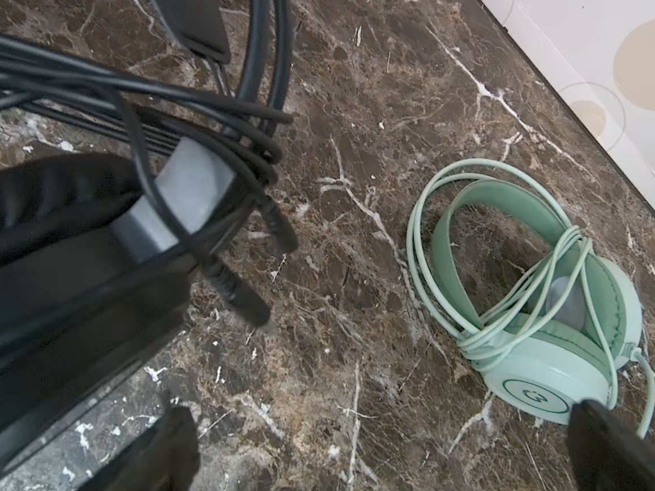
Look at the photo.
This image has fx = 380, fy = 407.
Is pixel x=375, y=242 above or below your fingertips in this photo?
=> above
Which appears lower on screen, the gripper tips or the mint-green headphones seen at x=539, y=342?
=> the gripper tips
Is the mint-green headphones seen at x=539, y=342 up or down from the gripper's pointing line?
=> down
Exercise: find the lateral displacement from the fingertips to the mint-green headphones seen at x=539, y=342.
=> 4.6 inches right
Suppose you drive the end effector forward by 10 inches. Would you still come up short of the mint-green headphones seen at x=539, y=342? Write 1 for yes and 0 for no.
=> 0
